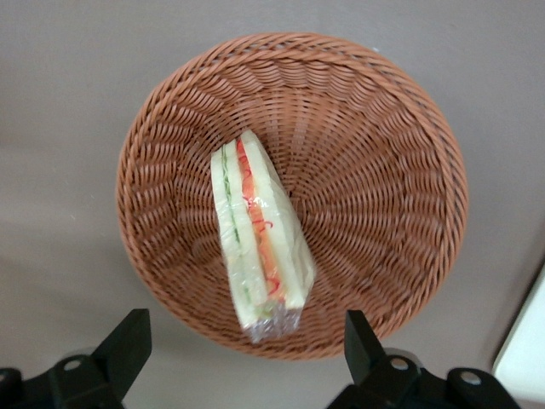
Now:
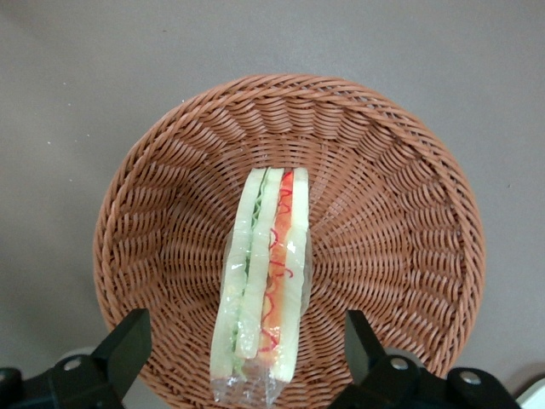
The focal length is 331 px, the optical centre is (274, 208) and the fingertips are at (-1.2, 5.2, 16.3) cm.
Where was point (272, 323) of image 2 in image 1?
[270, 269]
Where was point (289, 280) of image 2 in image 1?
[271, 230]
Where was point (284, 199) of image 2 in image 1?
[245, 165]
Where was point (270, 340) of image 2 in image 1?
[273, 283]
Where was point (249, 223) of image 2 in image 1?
[226, 201]
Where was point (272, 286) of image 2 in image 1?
[261, 242]
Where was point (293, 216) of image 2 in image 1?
[254, 175]
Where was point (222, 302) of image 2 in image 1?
[228, 269]
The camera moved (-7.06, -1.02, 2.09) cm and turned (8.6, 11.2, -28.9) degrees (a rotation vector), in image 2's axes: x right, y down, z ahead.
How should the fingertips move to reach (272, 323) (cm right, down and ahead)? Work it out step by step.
In image 1: (270, 269)
Lens distortion: small
Corrected for the turn = (270, 269) rotated by (-8.6, -11.2, 28.9) degrees = (161, 296)
Disparity in x = 161 - 272 = -111 px
Pixels from centre = 161 - 274 = -113 px
Depth = (focal length · move right - pixels from centre · move ahead) / disparity = (331 · (-7.06) - (-113) · 2.09) / (-111) = (-2336.86 - (-236.17)) / (-111) = -2100.69 / (-111) = 18.9 cm
Right of the camera = (x - centre x) · depth / focal length = (272 - 274) · 18.9 / 331 = -0.1 cm
Down from the camera = (y - centre y) · depth / focal length = (323 - 208) · 18.9 / 331 = 6.6 cm
Offset = (right, down, depth) - fingertips = (-0.1, 6.6, 18.9) - (-1.2, 5.2, 16.3) = (1.1, 1.4, 2.6) cm
Is that point where the fingertips would close? no
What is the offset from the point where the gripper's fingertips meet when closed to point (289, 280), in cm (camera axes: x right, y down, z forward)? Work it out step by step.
In image 1: (271, 230)
Lens distortion: small
Corrected for the turn = (271, 230) rotated by (-8.6, -11.2, 28.9) degrees = (184, 259)
Disparity in x = 184 - 289 = -105 px
Pixels from centre = 184 - 274 = -90 px
Depth = (focal length · move right - pixels from centre · move ahead) / disparity = (331 · (-7.06) - (-90) · 2.09) / (-105) = (-2336.86 - (-188.1)) / (-105) = -2148.76 / (-105) = 20.5 cm
Right of the camera = (x - centre x) · depth / focal length = (289 - 274) · 20.5 / 331 = 0.9 cm
Down from the camera = (y - centre y) · depth / focal length = (280 - 208) · 20.5 / 331 = 4.5 cm
Offset = (right, down, depth) - fingertips = (0.9, 4.5, 20.5) - (-1.2, 5.2, 16.3) = (2.1, -0.7, 4.2) cm
Is that point where the fingertips would close? no
